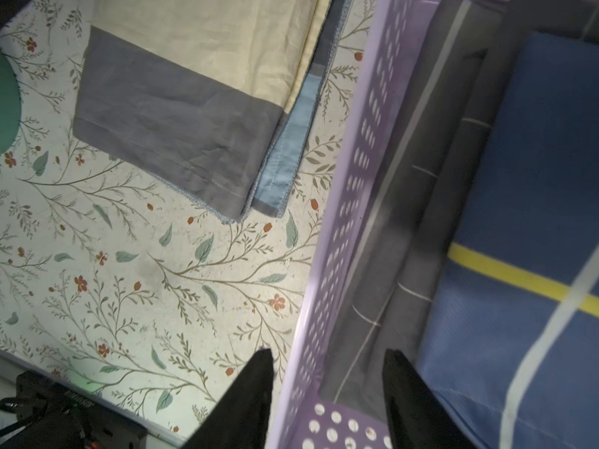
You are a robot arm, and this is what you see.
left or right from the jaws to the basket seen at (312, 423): left
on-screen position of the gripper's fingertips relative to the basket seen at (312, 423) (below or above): above
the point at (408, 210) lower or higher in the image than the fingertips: higher
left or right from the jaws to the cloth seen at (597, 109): right
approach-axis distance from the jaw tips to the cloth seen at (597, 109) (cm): 6.4
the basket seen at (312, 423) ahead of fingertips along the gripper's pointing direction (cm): 4.6
